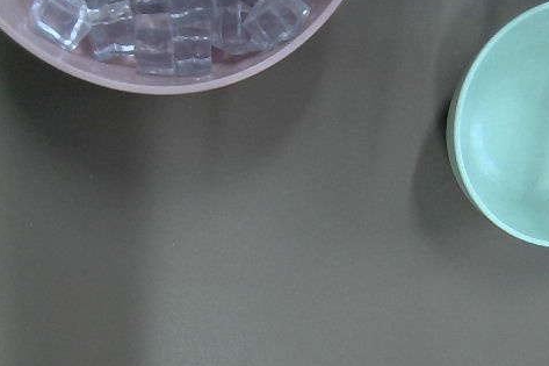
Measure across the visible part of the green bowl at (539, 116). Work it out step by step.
Real size ≈ 12.7 cm
Opposite edges: (537, 7), (537, 243)
Apparent size = 243 - 7 = 236 px
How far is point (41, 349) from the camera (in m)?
0.35
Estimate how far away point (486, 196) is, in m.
0.33
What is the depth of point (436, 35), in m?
0.33
